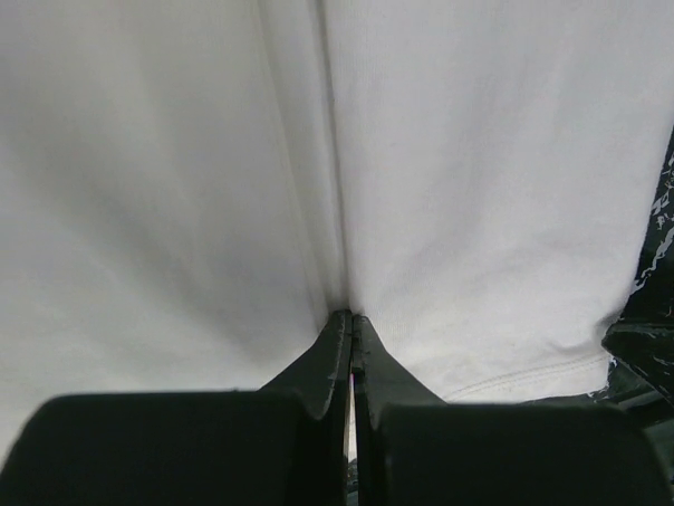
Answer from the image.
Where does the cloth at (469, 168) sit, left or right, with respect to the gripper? Right.
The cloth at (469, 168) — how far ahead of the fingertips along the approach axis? Around 2.6 centimeters to go.
